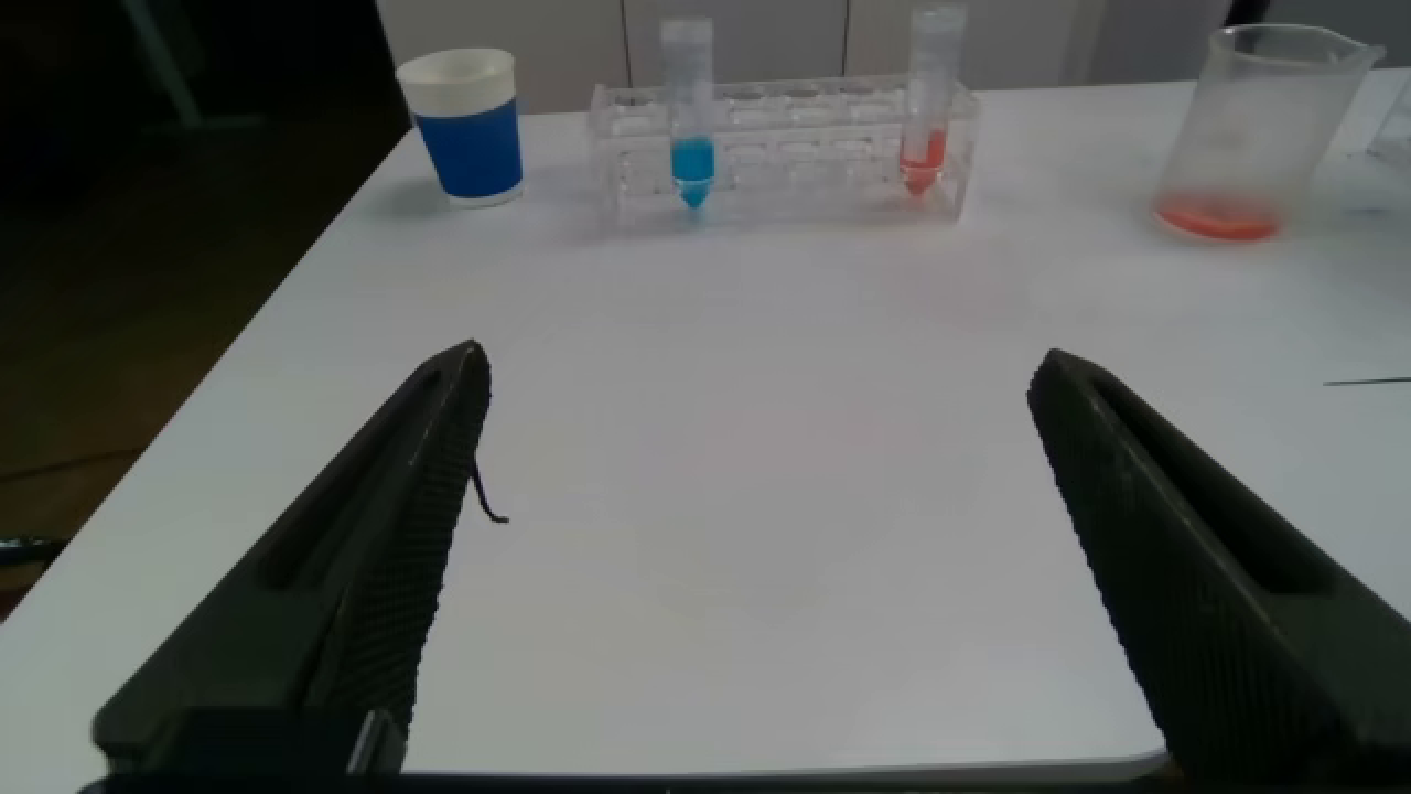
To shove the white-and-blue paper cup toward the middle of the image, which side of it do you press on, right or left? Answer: left
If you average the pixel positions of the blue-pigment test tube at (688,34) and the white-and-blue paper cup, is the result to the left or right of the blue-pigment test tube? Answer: left
